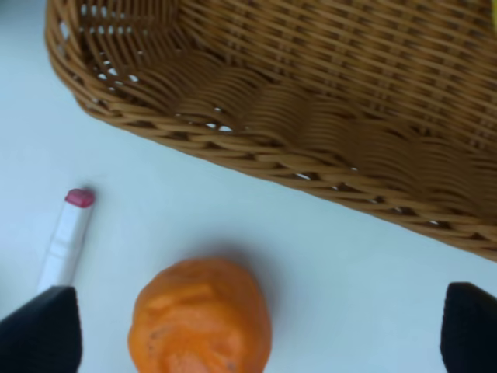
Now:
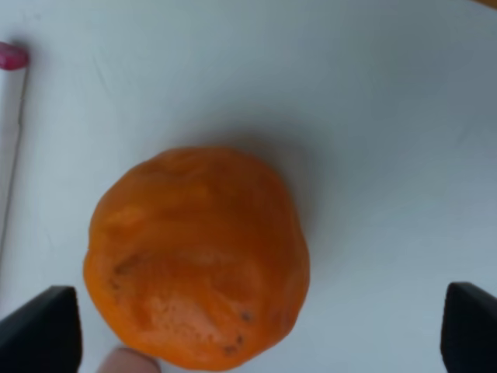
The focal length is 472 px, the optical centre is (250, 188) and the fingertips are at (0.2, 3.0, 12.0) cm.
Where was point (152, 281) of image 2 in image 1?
[173, 344]
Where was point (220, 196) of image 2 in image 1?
[217, 290]
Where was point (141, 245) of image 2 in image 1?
[167, 321]
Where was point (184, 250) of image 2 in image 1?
[193, 324]
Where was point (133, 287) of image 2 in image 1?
[161, 348]
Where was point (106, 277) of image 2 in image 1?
[145, 341]
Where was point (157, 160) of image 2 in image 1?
[176, 267]
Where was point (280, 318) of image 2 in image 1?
[252, 368]
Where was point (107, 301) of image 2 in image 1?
[144, 357]
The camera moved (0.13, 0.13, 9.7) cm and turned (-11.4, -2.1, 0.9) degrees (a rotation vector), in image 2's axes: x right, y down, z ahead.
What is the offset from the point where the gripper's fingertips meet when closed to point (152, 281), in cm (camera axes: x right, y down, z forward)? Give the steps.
Same point in image 1: (173, 344)
Lens distortion: small
Corrected for the turn = (173, 344) rotated by (11.4, 2.1, -0.9) degrees = (195, 245)
Parallax in x = 195 − 152 = 43 px
Pixels from centre = 195 − 250 = -55 px
Depth = (focal length × move right − pixels from centre × move ahead) ÷ parallax = (472 × 0.13 − (-55) × 9.7) ÷ 43 = (61.36 − (-533.5)) ÷ 43 = 594.86 ÷ 43 = 13.8 cm
Right of the camera = (x − centre x) × depth ÷ focal length = (152 − 250) × 13.8 ÷ 472 = -2.9 cm
Down from the camera = (y − centre y) × depth ÷ focal length = (281 − 188) × 13.8 ÷ 472 = 2.7 cm
From the fingertips = (right, down, depth) − fingertips = (-2.9, 2.7, 13.8) − (0.2, 3.0, 12.0) = (-3.1, -0.3, 1.8) cm
Between the fingers? no
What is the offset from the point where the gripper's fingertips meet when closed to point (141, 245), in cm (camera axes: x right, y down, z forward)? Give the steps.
Same point in image 1: (167, 321)
Lens distortion: small
Corrected for the turn = (167, 321) rotated by (11.4, 2.1, -0.9) degrees = (189, 224)
Parallax in x = 189 − 141 = 48 px
Pixels from centre = 189 − 250 = -61 px
Depth = (focal length × move right − pixels from centre × move ahead) ÷ parallax = (472 × 0.13 − (-61) × 9.7) ÷ 48 = (61.36 − (-591.7)) ÷ 48 = 653.06 ÷ 48 = 13.6 cm
Right of the camera = (x − centre x) × depth ÷ focal length = (141 − 250) × 13.6 ÷ 472 = -3.1 cm
Down from the camera = (y − centre y) × depth ÷ focal length = (245 − 188) × 13.6 ÷ 472 = 1.6 cm
From the fingertips = (right, down, depth) − fingertips = (-3.1, 1.6, 13.6) − (0.2, 3.0, 12.0) = (-3.3, -1.4, 1.6) cm
Between the fingers? no
